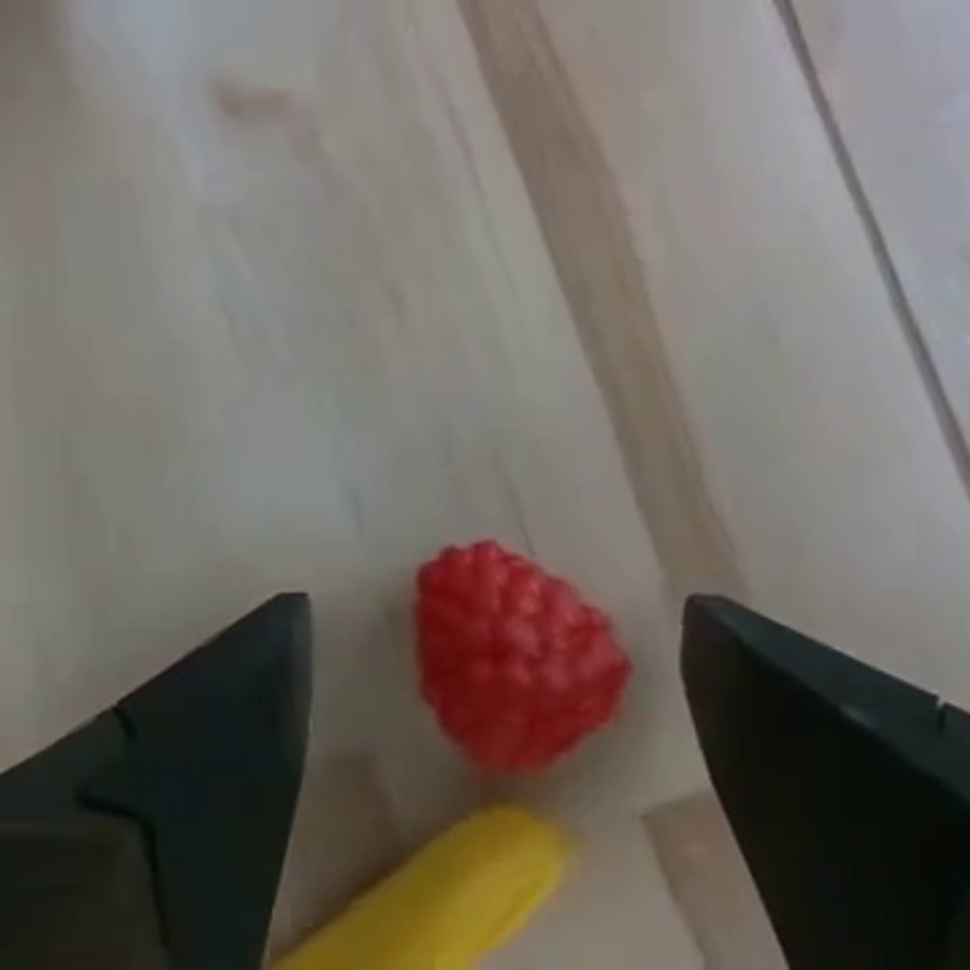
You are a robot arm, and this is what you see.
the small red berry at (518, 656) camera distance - 102 mm
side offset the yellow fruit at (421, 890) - Left by 12 mm
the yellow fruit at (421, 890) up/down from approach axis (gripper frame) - Down by 24 mm
